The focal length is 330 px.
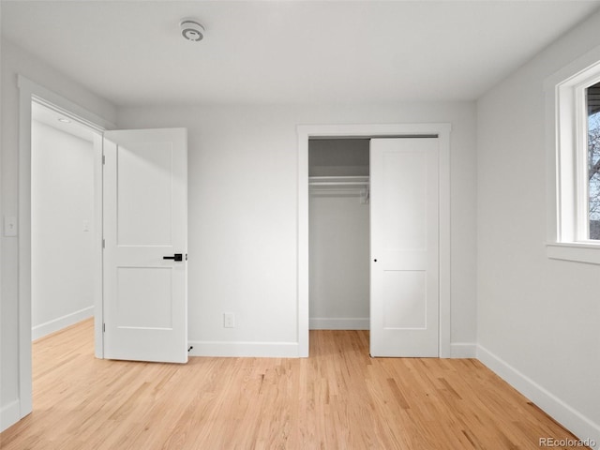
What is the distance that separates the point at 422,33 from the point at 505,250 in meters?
1.79

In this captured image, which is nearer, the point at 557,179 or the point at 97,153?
the point at 557,179

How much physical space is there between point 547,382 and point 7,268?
3.54m

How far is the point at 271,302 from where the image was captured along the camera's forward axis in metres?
3.24

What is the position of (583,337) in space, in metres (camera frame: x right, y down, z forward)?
(1.64, 0.65, 1.94)

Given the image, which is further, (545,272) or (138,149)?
(138,149)

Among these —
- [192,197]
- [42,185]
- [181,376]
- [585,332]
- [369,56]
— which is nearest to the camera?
[585,332]

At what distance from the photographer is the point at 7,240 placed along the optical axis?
2.07 metres

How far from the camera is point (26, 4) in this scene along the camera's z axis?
5.79ft

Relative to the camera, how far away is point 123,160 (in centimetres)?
309

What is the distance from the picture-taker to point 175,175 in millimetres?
3037

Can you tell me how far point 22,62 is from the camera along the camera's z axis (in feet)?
7.24

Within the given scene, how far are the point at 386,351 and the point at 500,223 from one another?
153 cm

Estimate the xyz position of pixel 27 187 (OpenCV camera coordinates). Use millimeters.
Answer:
(-1809, -252, 2221)

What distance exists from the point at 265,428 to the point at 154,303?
1.62 metres

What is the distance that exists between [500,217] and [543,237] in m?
0.53

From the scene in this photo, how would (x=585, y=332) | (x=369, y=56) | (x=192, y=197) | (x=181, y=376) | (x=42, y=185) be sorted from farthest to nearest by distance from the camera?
(x=42, y=185) > (x=192, y=197) > (x=181, y=376) > (x=369, y=56) > (x=585, y=332)

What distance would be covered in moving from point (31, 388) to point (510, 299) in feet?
11.5

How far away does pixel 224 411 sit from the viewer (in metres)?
2.24

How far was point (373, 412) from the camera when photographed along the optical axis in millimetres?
2217

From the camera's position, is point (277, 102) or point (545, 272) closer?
point (545, 272)

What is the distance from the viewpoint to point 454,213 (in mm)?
3178

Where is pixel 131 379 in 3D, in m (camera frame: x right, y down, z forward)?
(-1.37, 1.25, 2.72)
